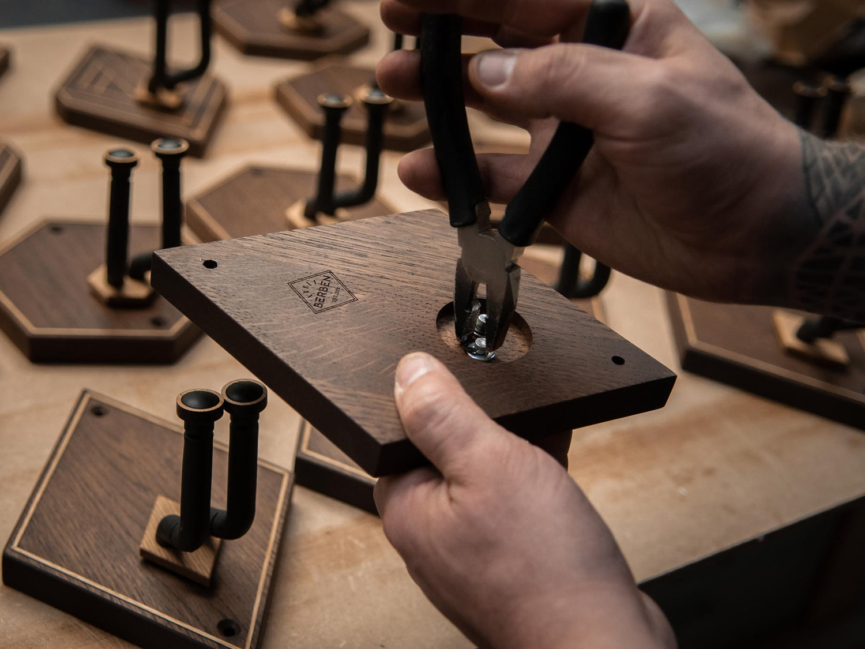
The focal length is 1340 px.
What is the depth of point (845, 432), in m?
0.972
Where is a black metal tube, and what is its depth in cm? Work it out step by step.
Pixel: (193, 472)
Edges: (183, 550), (205, 389)
Span in the image = sqrt((205 - 183)^2 + (550 - 389)^2) = 162 px
Actual span ≈ 8.5 cm
Depth = focal length * actual span / span in the image = 1340 * 8.5 / 162 = 70.3 cm
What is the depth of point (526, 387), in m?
0.690
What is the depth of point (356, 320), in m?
0.705
